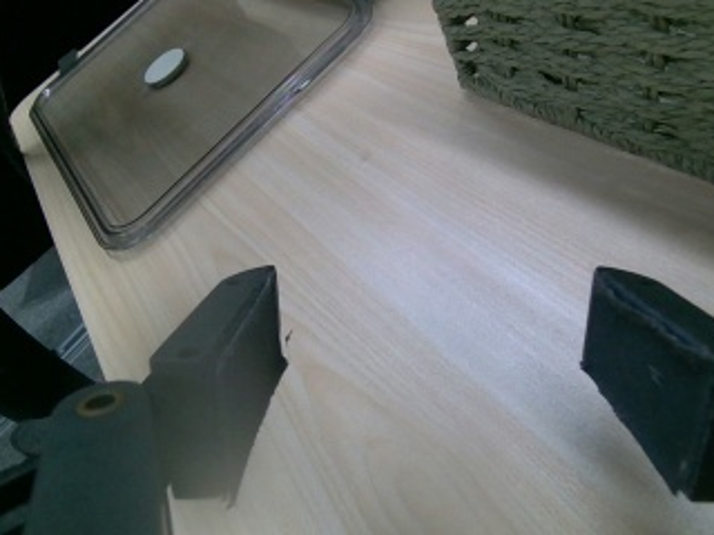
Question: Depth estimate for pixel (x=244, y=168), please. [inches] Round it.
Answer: ~10 inches.

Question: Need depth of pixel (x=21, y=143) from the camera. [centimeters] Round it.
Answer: ~42 centimeters.

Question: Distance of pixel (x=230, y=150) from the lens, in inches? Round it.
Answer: ~10 inches.

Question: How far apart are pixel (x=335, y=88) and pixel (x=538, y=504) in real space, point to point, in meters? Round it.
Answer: ~0.21 meters.

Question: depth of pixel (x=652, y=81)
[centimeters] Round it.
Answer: ~13 centimeters.

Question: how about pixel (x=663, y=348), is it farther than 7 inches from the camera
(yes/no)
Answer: No.

